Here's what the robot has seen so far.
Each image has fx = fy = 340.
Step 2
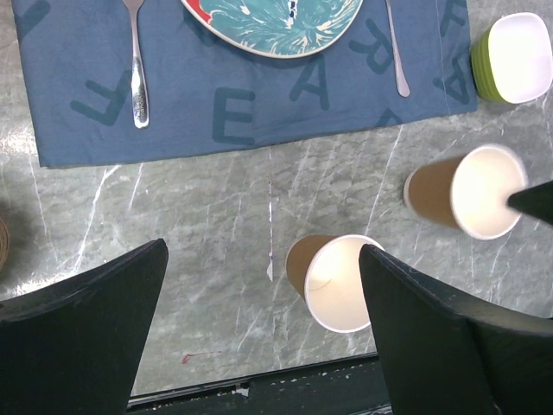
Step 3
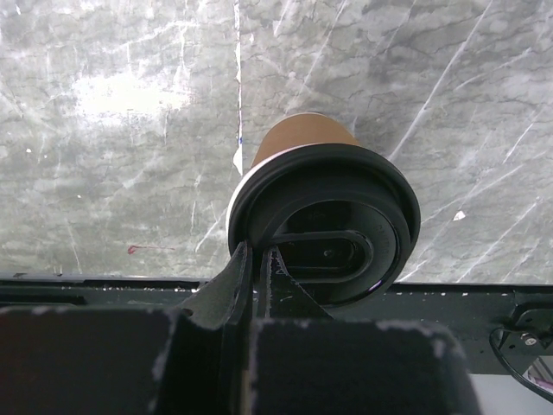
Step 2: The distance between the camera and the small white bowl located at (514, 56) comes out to 41 cm.
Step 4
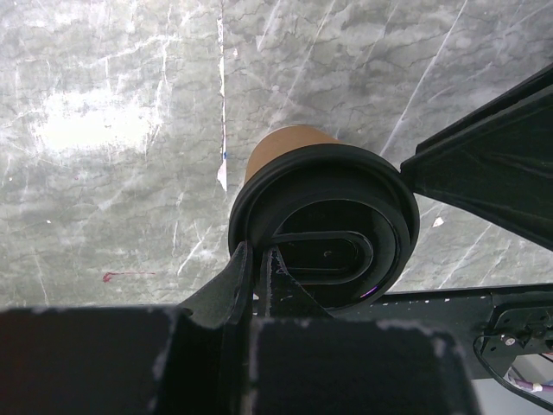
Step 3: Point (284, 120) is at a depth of 22 cm.
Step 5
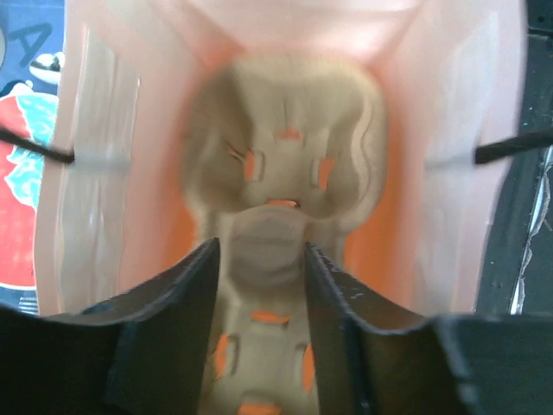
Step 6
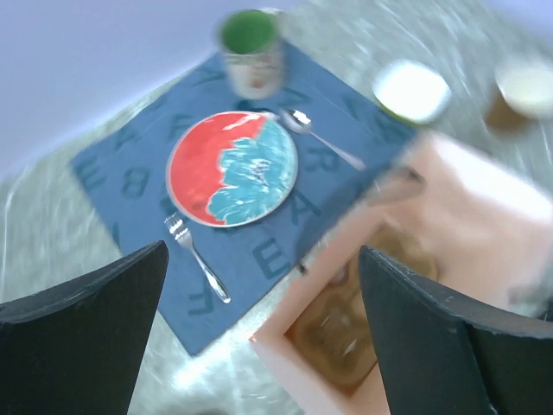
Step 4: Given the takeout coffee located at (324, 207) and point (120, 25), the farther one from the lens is point (120, 25).
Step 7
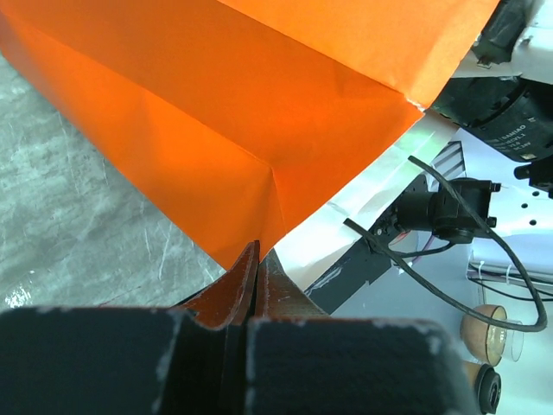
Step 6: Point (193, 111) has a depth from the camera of 64 cm.
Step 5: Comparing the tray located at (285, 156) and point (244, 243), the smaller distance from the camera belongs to point (244, 243).
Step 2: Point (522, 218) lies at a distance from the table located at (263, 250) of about 39 cm.
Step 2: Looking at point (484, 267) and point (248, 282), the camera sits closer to point (248, 282).
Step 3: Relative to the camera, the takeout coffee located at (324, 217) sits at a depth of 14 cm.
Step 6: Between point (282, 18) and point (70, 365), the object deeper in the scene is point (282, 18).
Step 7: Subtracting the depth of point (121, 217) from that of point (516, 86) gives -10 cm.
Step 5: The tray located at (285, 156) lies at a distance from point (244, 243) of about 8 cm.
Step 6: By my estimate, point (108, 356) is 10 cm from the camera.
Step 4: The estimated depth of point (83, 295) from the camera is 27 cm.
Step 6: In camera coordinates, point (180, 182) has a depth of 57 cm.
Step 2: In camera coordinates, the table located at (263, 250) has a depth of 37 cm.
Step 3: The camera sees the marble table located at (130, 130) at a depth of 23 cm.
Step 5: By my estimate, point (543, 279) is 32 cm from the camera.
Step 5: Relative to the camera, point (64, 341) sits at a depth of 5 cm.
